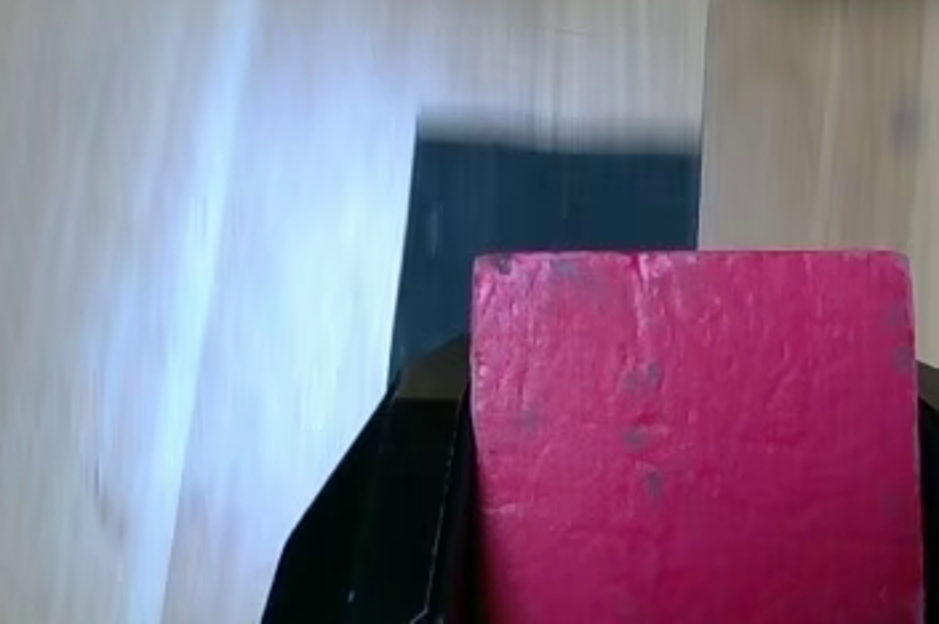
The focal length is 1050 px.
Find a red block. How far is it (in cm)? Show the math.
Pixel: (694, 420)
Edge pixels: (478, 478), (918, 478)
Apparent size = 918 − 478 = 440 px
Actual size ≈ 4.1 cm
Distance = focal length × actual size / apparent size = 1050 × 4.1 / 440 = 9.8 cm
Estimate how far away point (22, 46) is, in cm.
19.3
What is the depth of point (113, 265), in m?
0.18
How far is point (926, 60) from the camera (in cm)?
18.5
